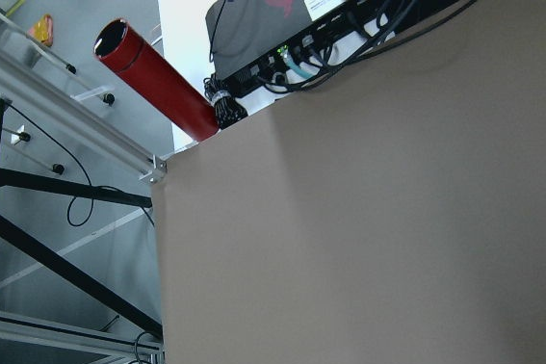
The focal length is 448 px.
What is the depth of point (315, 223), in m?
0.524
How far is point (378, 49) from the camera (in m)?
0.555
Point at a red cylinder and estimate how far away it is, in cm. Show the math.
Position in the image: (156, 83)
Endpoints: (103, 30), (209, 135)
Size in pixels = sqrt((209 - 103)**2 + (135 - 30)**2) = 149 px
Real size ~ 19.6 cm
Distance from the camera = focal length * real size / size in pixels = 448 * 19.6 / 149 = 58.9 cm
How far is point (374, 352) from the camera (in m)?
0.440
